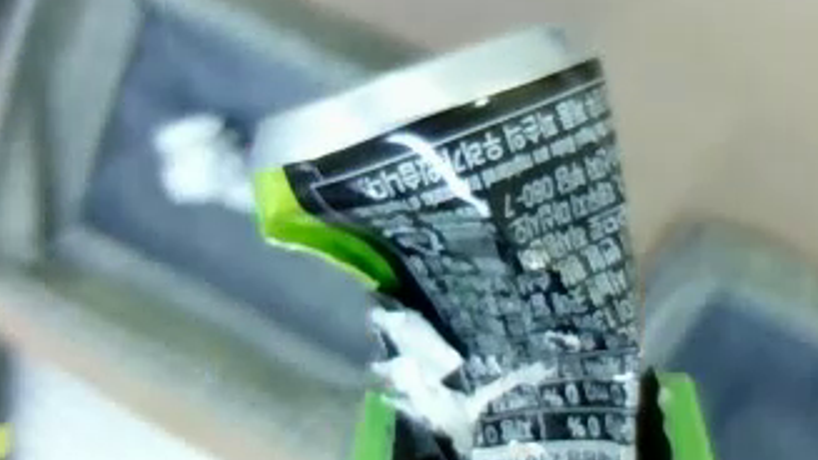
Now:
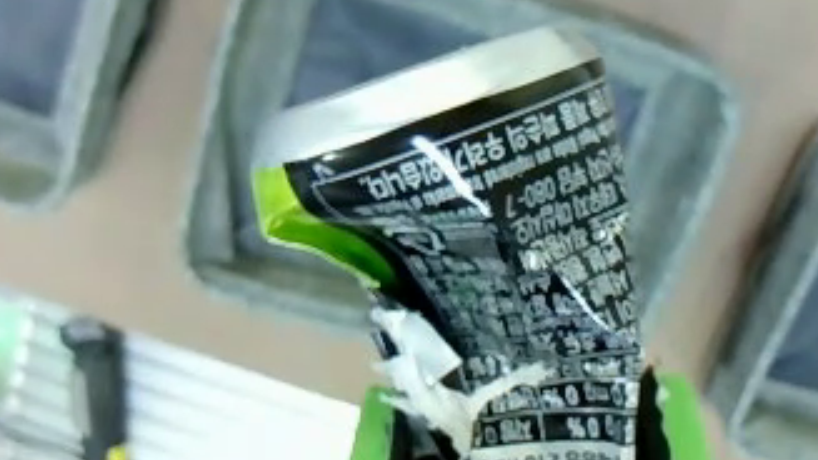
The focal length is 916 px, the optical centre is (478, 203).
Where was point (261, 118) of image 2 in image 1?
[83, 128]
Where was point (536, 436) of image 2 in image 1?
moved
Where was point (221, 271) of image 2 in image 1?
[18, 272]
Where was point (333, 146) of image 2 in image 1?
moved
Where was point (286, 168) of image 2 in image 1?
moved
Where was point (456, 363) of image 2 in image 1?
moved
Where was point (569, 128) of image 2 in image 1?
moved
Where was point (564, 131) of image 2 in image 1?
moved
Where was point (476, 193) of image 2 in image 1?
moved
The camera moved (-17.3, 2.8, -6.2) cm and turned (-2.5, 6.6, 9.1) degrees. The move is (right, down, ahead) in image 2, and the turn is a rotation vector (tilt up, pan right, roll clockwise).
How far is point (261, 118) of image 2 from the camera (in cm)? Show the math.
Match in image 1: (83, 128)
Lens distortion: too large to triangulate
Estimated depth ≈ 55.6 cm
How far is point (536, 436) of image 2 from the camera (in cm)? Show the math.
Match in image 1: it moved, so can't triangulate
Estimated depth ≈ 11.7 cm
